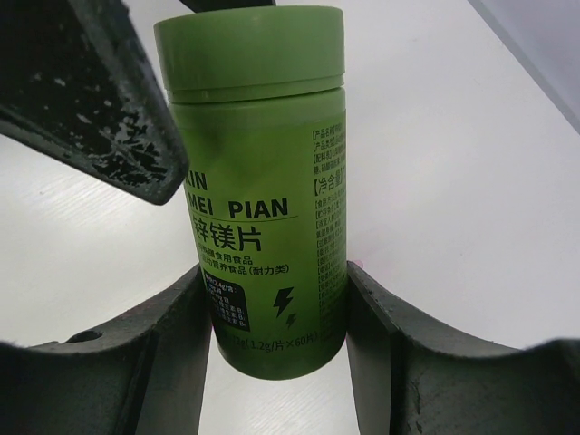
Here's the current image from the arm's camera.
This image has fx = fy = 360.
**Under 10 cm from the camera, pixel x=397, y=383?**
Yes.

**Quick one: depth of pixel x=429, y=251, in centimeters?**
39.3

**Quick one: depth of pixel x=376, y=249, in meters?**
0.388

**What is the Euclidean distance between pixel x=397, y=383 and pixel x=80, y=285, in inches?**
14.2

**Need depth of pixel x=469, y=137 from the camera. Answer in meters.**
0.429

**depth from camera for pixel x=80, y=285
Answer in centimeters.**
34.9

